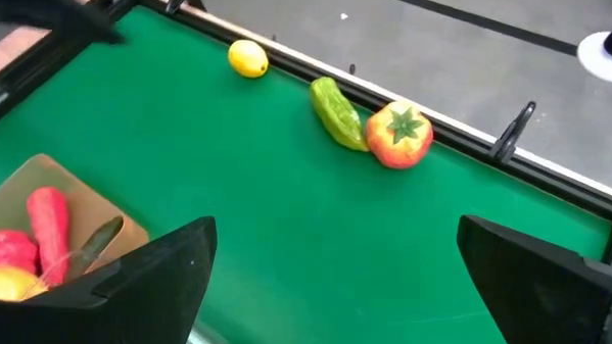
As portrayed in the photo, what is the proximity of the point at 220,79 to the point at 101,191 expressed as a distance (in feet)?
0.808

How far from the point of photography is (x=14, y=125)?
0.561 m

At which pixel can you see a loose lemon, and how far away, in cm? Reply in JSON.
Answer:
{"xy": [248, 58], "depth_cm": 49.8}

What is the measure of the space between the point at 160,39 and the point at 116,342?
0.660 metres

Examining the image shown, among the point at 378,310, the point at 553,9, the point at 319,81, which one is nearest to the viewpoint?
the point at 378,310

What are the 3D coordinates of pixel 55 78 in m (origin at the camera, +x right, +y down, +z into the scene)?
(-0.452, -0.170, 0.604)

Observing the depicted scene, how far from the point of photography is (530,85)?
1472 millimetres

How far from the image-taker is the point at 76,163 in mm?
508

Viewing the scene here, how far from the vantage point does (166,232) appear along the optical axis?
0.437 meters

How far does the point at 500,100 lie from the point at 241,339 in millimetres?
1523

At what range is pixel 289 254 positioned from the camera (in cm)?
40.2

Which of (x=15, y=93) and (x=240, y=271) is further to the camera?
(x=15, y=93)

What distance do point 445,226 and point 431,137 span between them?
10.8cm

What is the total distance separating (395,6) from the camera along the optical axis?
1822 millimetres

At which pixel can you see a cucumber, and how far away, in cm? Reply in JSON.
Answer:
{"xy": [337, 112], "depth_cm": 43.5}

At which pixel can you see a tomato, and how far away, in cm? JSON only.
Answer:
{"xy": [397, 134], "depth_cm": 38.8}

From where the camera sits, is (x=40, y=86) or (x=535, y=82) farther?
(x=535, y=82)

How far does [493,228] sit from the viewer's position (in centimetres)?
9.2

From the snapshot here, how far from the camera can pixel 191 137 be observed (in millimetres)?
502

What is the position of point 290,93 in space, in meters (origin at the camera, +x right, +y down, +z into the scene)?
(-0.023, -0.122, 0.515)
